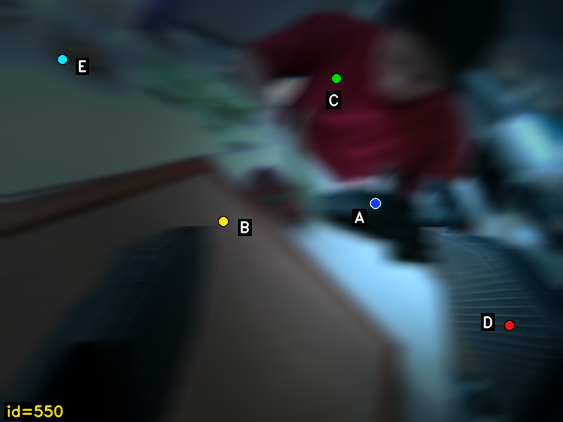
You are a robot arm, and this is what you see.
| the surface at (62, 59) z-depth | 0.34 meters |
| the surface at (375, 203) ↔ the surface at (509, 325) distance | 0.16 meters |
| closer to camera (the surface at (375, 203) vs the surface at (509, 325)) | the surface at (509, 325) |
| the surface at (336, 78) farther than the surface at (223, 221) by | 0.48 meters |
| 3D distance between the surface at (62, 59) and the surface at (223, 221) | 0.22 meters |
